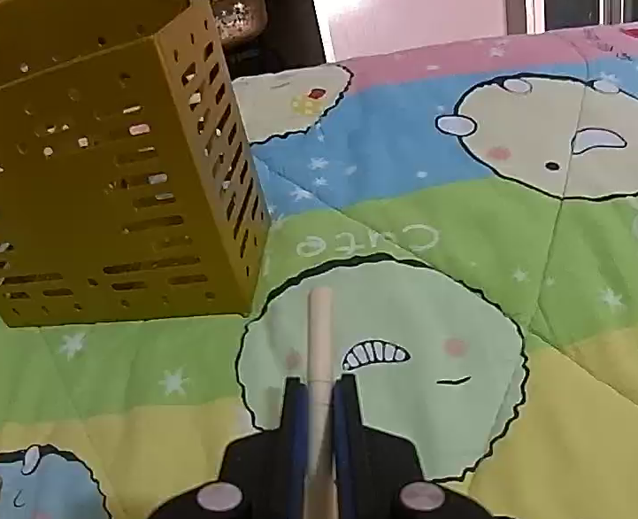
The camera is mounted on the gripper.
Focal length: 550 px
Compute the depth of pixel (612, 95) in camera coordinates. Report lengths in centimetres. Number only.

31.4

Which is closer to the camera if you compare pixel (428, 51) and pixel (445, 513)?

pixel (445, 513)

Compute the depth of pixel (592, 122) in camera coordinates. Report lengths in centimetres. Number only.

29.4

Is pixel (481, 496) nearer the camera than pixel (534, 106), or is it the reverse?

pixel (481, 496)

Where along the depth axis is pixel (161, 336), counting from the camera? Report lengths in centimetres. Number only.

24.3

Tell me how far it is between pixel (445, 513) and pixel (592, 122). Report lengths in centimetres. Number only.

29.4

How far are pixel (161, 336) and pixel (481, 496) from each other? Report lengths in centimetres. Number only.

15.6

